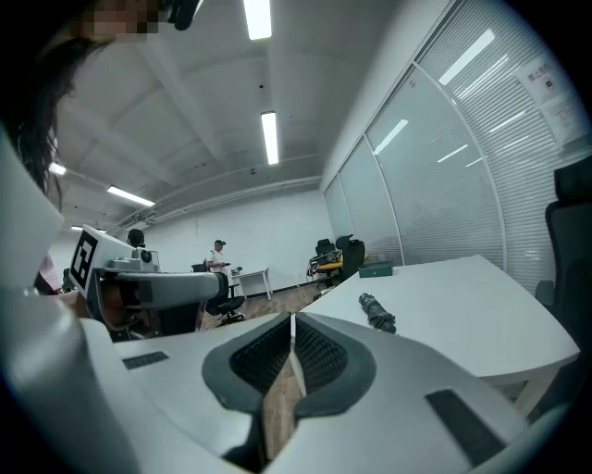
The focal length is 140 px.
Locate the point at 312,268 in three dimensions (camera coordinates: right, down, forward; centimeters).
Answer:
(22.9, 43.2, 202.6)

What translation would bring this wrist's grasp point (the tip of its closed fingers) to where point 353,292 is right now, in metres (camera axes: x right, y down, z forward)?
(0.348, 0.260, 0.668)

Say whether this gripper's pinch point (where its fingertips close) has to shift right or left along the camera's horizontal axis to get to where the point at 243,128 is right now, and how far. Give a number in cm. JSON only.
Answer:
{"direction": "left", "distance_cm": 107.0}

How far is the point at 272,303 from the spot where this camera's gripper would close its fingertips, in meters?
2.962

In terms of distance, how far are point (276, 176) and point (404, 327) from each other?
3.918m

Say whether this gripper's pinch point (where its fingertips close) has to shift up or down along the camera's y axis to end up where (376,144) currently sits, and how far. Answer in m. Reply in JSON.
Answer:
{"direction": "up", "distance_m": 1.212}

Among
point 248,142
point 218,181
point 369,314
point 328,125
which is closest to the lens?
point 369,314

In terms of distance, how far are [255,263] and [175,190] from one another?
3.308 metres

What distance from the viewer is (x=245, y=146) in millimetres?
2806

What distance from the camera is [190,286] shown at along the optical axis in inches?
3.94

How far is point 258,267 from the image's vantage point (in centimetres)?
341.3

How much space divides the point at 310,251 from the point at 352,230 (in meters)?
1.336

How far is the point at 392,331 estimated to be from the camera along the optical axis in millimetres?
328

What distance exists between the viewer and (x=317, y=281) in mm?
3518

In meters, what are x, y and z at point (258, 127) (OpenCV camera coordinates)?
(-0.786, -2.322, 2.391)

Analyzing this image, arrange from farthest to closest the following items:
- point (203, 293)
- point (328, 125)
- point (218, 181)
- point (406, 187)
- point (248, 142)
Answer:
point (218, 181), point (248, 142), point (328, 125), point (406, 187), point (203, 293)

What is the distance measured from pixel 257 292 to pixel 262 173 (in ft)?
10.257

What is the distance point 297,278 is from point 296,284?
6.56 inches

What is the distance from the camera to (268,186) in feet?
10.284

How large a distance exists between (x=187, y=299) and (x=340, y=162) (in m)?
2.772

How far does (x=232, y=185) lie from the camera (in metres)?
3.551

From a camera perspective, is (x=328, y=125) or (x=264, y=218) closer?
(x=328, y=125)

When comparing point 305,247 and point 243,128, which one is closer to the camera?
point 243,128

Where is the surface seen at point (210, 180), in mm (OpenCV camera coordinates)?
(-2078, -1438, 2925)

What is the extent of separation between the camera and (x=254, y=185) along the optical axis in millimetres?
3571

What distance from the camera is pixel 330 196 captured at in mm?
3169

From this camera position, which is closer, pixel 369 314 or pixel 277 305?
pixel 369 314
